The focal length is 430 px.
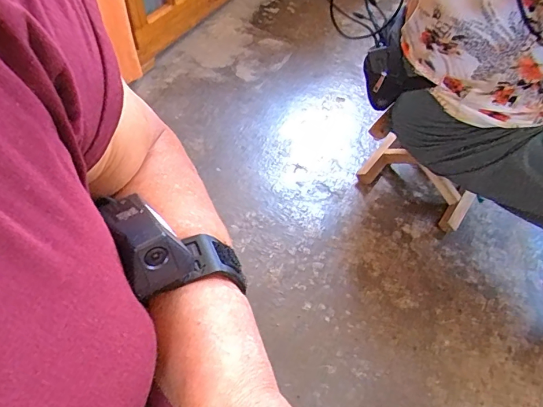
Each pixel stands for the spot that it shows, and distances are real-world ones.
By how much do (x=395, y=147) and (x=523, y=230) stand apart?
328 mm

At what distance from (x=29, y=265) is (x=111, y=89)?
0.110m

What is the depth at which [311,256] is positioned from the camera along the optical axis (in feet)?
2.778

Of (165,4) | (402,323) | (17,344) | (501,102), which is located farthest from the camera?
(165,4)

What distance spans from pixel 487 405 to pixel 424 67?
0.562 metres

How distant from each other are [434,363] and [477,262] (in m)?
0.240

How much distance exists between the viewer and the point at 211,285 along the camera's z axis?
24.2cm

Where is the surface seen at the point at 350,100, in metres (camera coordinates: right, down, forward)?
(0.216, -0.281, 1.154)

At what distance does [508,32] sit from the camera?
56.5 centimetres

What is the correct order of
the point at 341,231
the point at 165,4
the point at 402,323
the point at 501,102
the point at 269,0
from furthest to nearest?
1. the point at 269,0
2. the point at 165,4
3. the point at 341,231
4. the point at 402,323
5. the point at 501,102

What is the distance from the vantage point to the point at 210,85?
1.181 meters

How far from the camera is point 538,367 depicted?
71.8 cm

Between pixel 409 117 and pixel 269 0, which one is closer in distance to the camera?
pixel 409 117

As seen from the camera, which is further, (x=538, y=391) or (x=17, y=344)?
(x=538, y=391)

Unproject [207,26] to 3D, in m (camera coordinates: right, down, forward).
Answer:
(-0.199, -0.555, 1.355)

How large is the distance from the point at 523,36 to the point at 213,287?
0.559 m

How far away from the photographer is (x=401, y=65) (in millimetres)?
734

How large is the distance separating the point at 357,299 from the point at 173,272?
63.0 centimetres

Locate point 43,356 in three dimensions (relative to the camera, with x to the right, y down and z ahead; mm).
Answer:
(-79, 53, 153)

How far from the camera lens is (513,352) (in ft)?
2.411

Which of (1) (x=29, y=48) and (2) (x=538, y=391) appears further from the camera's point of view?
(2) (x=538, y=391)

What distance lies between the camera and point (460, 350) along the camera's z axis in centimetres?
73.7

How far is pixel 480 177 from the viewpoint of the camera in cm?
71.1
